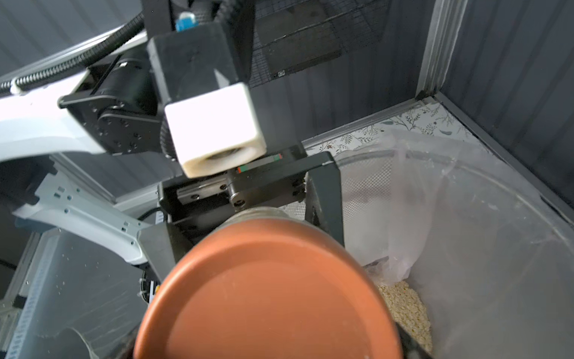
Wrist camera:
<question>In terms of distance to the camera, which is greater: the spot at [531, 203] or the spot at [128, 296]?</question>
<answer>I'd go with the spot at [128, 296].</answer>
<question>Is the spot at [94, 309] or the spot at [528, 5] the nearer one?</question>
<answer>The closer one is the spot at [528, 5].</answer>
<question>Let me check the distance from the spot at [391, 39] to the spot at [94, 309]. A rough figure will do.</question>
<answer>approx 94 centimetres</answer>
